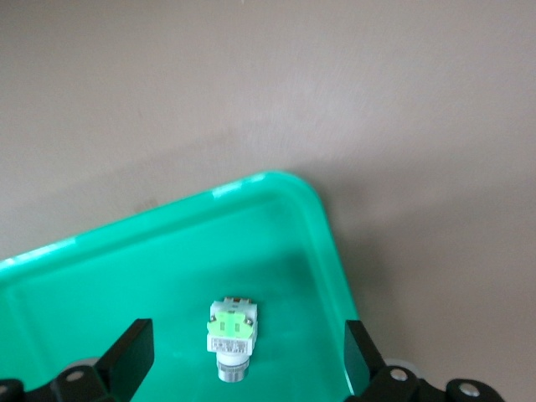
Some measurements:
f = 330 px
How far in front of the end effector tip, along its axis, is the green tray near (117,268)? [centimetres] 12.5 cm.
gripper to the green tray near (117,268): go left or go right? Left.
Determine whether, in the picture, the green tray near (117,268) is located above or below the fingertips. Above.
